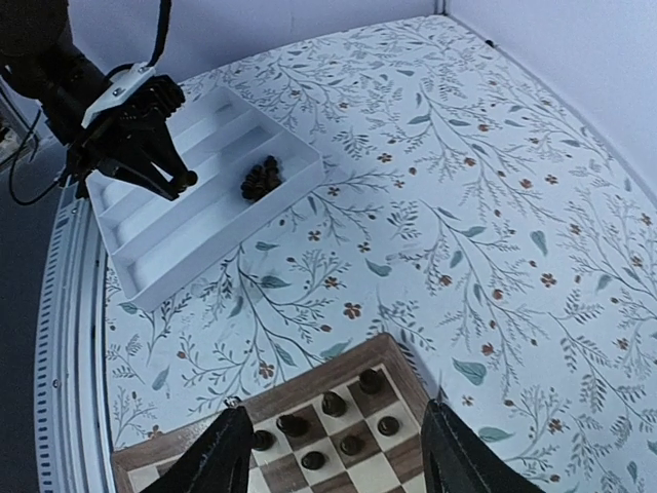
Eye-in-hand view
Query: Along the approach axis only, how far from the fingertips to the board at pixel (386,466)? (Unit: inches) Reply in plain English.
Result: Along the tool axis, the board at pixel (386,466) sits beyond the tool tip by 2.6 in.
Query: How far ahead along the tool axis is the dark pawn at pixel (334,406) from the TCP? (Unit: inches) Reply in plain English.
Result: Only counting the approach direction, the dark pawn at pixel (334,406) is forward of the fingertip plane by 4.2 in.
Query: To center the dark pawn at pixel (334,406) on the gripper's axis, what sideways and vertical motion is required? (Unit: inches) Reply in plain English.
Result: To line the gripper up with the dark pawn at pixel (334,406) in its own frame, it should move 0.1 in right and 5.0 in down.
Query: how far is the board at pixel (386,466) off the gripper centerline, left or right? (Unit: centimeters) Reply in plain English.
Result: The lateral shift required before the jaws line up with the board at pixel (386,466) is 4.0 cm right.
